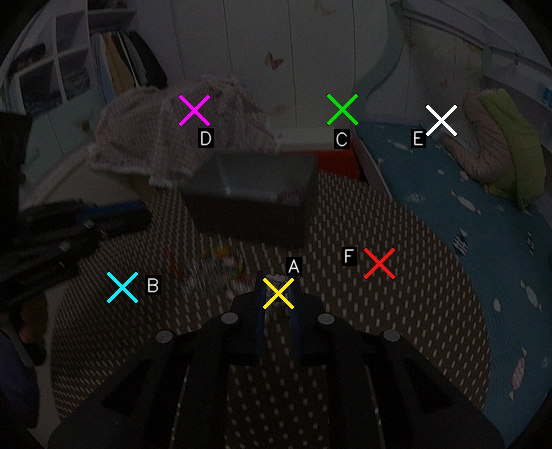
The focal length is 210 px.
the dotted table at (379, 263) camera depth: 0.205 meters.
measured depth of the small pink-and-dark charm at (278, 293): 0.134 meters.
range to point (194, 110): 0.766 meters.
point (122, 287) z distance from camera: 0.213 meters.
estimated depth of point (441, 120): 1.091 meters.
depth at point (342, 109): 1.241 meters.
